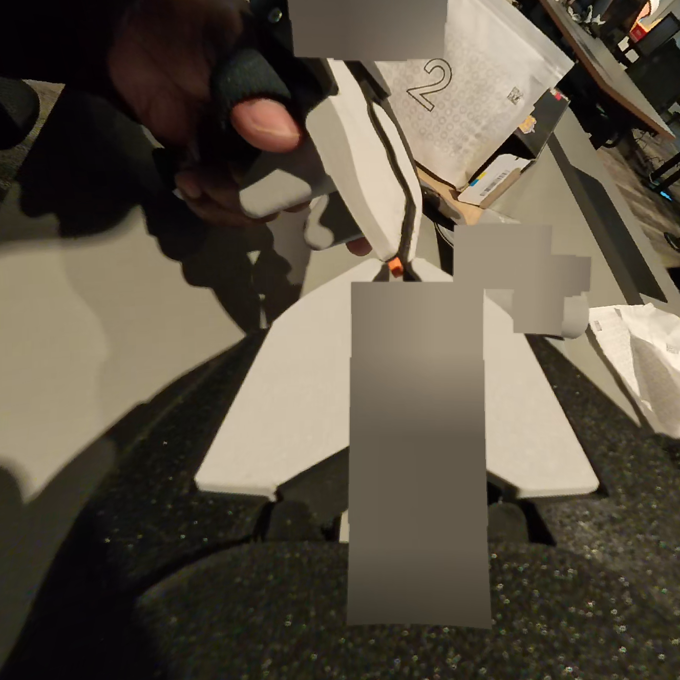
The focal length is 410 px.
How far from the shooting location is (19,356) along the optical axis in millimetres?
185

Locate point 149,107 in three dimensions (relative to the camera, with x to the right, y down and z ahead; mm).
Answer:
(-86, -110, 195)

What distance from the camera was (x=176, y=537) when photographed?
0.211 feet

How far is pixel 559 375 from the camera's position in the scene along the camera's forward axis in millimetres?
79

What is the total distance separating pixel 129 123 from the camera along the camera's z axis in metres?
0.26

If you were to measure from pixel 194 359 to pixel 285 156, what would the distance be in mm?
108

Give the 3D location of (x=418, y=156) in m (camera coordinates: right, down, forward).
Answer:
(0.077, -0.177, 0.369)

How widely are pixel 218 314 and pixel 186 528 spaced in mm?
173

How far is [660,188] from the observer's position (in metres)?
3.78

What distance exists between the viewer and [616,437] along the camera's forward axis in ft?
0.22

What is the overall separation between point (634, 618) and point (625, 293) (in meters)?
0.55

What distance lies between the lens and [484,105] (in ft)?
1.07

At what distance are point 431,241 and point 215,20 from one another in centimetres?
22.5

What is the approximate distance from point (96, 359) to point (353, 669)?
18.3 centimetres

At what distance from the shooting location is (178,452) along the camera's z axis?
0.07m

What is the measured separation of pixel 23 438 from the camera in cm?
17.5

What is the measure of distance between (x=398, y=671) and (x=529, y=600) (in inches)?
0.65

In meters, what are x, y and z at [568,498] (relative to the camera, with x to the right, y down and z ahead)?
(0.035, 0.024, 0.062)
